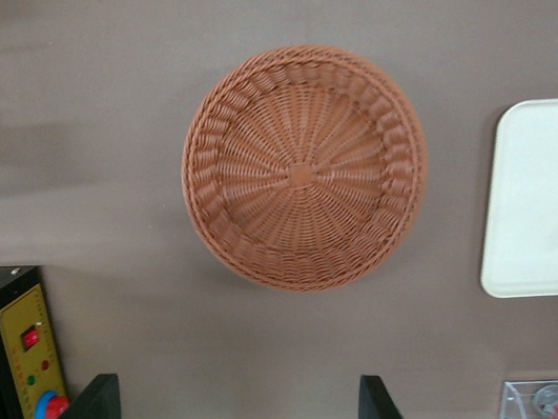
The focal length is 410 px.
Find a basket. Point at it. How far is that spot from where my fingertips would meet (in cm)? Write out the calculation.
Where the fingertips would meet: at (242, 381), depth ~ 16.3 cm
Basket: at (304, 176), depth ~ 52.9 cm
Forward = object depth - fingertip depth = 52.9 - 16.3 = 36.6 cm
Right of the fingertips ~ 5.3 cm
Down from the fingertips ~ -14.9 cm
Distance = sqrt(forward**2 + right**2 + down**2) = sqrt(36.6**2 + 5.3**2 + (-14.9)**2) = 39.9 cm
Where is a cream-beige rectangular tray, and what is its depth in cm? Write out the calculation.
Pixel: (546, 214)
Edges: (543, 100), (543, 295)
Span in the image = 295 - 100 = 195 px
Actual span ~ 26.9 cm
Distance = focal length * actual span / span in the image = 410 * 26.9 / 195 = 56.6 cm
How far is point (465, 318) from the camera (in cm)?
60.4
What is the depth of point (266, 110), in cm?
50.6
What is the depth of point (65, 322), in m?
0.62
